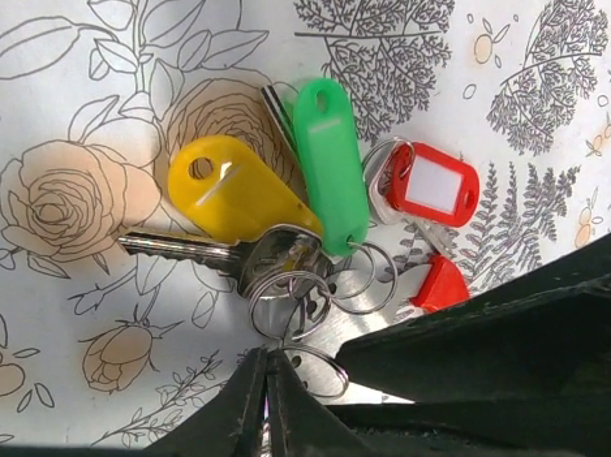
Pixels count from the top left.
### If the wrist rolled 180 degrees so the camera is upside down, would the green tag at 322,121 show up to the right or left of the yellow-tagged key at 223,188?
left

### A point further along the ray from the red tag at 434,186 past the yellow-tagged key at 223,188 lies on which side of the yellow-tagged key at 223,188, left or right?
left

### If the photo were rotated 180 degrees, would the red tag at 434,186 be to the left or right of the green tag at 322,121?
left

